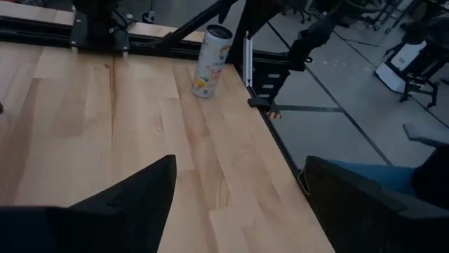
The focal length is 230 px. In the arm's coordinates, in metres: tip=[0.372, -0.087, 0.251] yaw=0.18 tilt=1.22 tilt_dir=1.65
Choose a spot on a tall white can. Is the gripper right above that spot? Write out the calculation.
Tall white can: at (211, 50)
Where the gripper would land: below the image
Gap right in the image ≈ -0.013 m
Gap up in the image ≈ 0.380 m
Image right, in the arm's axes = (cos(yaw), sin(yaw)) = (cos(0.18), sin(0.18)) = (0.984, 0.179)
Image up, in the arm's axes = (-sin(yaw), cos(yaw)) = (-0.179, 0.984)
Move = gap right × image right + gap up × image up = -0.013 × (0.984, 0.179) + 0.380 × (-0.179, 0.984) = (-0.081, 0.372) m
New position = tip + move = (0.372, -0.087) + (-0.081, 0.372) = (0.291, 0.285) m
Length of the move = √((-0.081)² + 0.372²) = 0.381 m
Lined up (within 0.02 m)? 0.381 ≥ 0.02, so no
